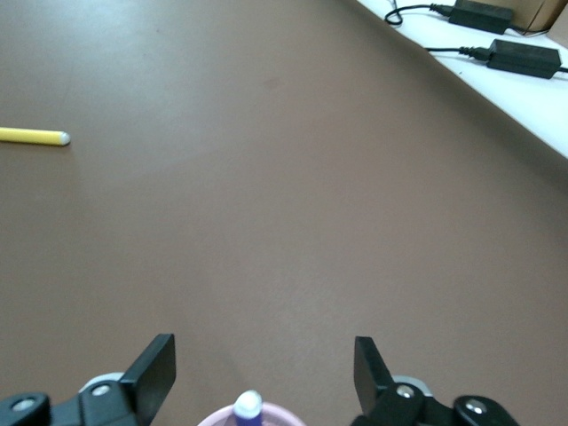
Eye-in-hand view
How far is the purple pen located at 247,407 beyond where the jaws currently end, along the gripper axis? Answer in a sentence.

For the fingertips to be even with the purple pen located at 247,407, the arm must advance 88 mm.

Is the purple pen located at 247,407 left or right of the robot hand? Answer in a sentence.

In this image, the purple pen located at 247,407 sits on the gripper's left.

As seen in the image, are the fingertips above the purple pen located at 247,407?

Yes.

